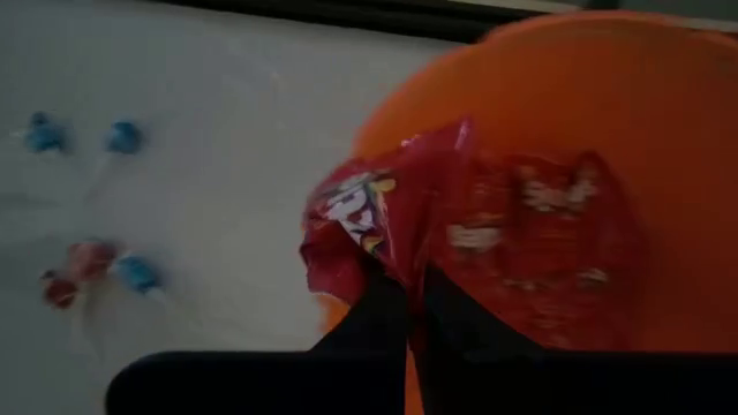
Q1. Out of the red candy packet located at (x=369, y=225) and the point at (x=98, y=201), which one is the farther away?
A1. The point at (x=98, y=201), by depth.

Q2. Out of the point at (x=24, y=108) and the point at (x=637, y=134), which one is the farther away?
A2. The point at (x=24, y=108), by depth.

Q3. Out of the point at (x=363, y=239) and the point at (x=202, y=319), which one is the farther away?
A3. The point at (x=202, y=319), by depth.

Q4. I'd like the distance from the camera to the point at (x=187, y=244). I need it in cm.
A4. 29.7cm, roughly.

